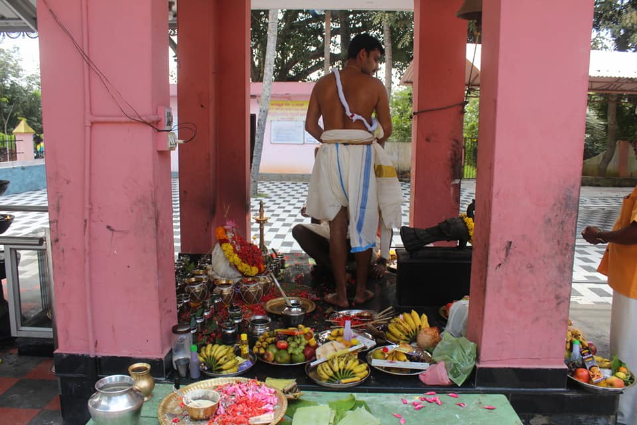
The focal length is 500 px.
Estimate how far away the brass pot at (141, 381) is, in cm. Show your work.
Edge pixels: (133, 363), (150, 398)
Actual span ~ 20.3 cm
Apparent span = sqrt((150 - 133)**2 + (398 - 363)**2) = 39 px
Depth = focal length * actual span / apparent span = 500 * 20.3 / 39 = 260.3 cm
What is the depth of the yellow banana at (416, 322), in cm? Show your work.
Edge pixels: (411, 310), (419, 331)
Actual span ~ 16.7 cm
Apparent span = sqrt((419 - 411)**2 + (331 - 310)**2) = 22 px
Depth = focal length * actual span / apparent span = 500 * 16.7 / 22 = 379.5 cm
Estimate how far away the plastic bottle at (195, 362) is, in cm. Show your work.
Edge pixels: (193, 344), (195, 380)
Actual span ~ 22.0 cm
Apparent span = sqrt((195 - 193)**2 + (380 - 344)**2) = 36 px
Depth = focal length * actual span / apparent span = 500 * 22.0 / 36 = 305.6 cm
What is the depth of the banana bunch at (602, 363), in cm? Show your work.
Edge pixels: (595, 361), (611, 361)
Actual span ~ 10.9 cm
Apparent span = 611 - 595 = 16 px
Depth = focal length * actual span / apparent span = 500 * 10.9 / 16 = 340.6 cm
